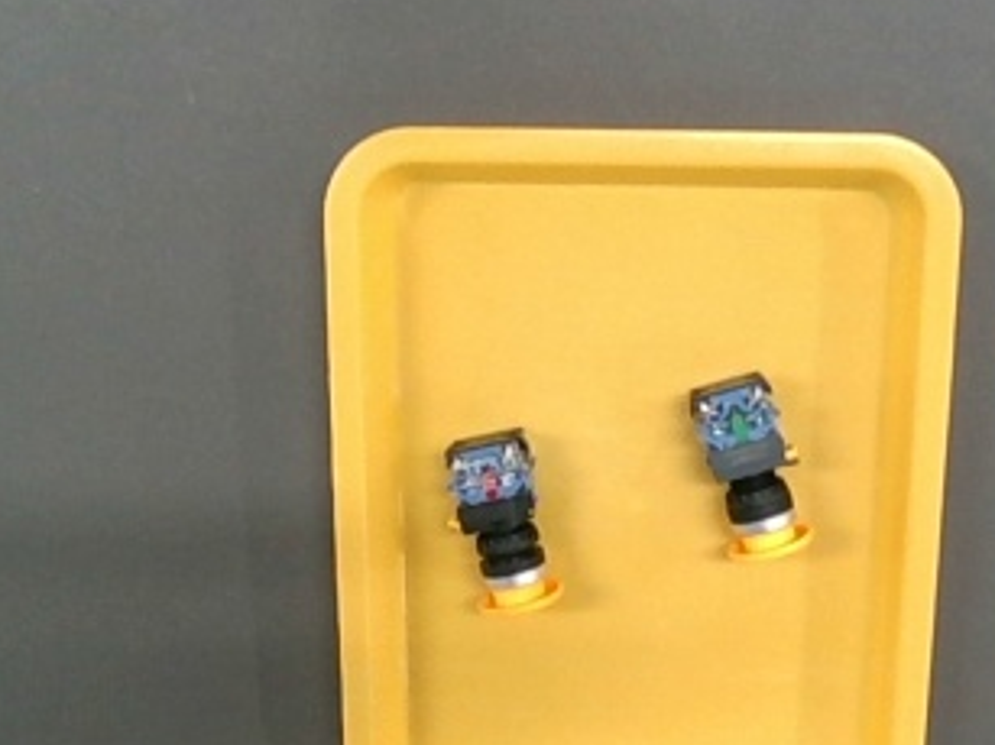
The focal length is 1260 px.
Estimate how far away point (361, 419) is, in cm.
54.6
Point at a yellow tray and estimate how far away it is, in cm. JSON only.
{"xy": [708, 707], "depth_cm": 59.6}
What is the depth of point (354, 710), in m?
0.580
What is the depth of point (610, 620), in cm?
58.8
